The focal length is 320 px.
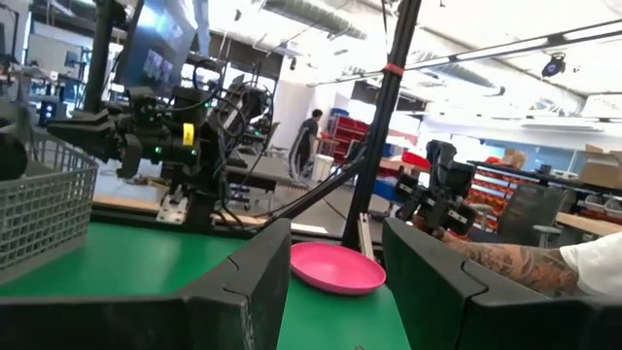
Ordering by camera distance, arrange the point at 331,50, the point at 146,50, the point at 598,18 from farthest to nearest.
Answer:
the point at 331,50 → the point at 598,18 → the point at 146,50

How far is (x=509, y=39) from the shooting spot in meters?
4.222

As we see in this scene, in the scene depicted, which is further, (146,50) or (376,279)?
(146,50)

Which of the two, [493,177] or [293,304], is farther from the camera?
[493,177]

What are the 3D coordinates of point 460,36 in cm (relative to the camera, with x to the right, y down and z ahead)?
(209.4, -202.4, 446.4)

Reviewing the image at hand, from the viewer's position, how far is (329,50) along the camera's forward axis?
17.951 ft

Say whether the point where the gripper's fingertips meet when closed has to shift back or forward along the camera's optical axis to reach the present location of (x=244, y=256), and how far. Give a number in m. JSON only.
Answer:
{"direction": "back", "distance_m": 0.036}

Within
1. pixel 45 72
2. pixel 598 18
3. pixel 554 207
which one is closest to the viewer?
pixel 554 207

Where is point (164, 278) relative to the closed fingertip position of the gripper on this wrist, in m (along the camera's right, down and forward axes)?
(-0.234, 0.132, 0.362)

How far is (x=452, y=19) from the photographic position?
4103 mm

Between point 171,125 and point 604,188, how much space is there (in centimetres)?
321.0

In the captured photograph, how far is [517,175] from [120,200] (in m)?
3.769

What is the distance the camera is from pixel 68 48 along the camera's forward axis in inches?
172.97

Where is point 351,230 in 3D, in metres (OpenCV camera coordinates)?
(0.094, 0.131, 0.786)

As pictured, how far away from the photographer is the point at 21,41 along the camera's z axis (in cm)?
407.9

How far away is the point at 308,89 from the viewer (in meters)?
5.562

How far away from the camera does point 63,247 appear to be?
0.460 metres

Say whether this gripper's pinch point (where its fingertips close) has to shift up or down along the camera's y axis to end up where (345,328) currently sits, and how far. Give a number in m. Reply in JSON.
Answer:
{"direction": "down", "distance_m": 0.200}

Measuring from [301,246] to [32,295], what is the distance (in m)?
0.428

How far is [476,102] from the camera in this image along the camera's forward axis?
531.7 cm

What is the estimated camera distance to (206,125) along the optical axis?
59.3 centimetres

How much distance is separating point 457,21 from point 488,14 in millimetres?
402

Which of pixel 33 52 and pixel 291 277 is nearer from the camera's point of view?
pixel 291 277

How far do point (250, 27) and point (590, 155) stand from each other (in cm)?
485.0

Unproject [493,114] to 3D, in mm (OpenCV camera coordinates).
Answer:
(3031, -1078, 5278)

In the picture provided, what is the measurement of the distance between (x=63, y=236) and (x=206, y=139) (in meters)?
0.273

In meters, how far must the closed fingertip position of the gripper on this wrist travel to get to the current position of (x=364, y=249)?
0.651
